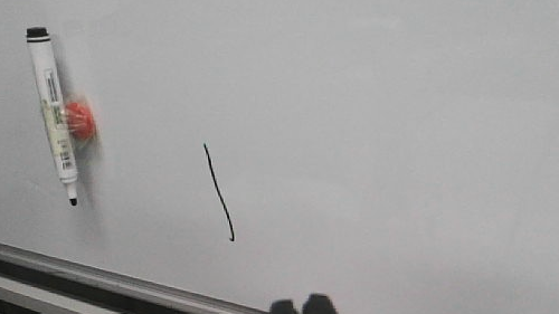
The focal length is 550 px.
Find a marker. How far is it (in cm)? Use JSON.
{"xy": [37, 36], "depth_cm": 38.0}
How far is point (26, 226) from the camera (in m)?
0.523
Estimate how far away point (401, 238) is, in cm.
33.6
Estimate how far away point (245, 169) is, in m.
0.372
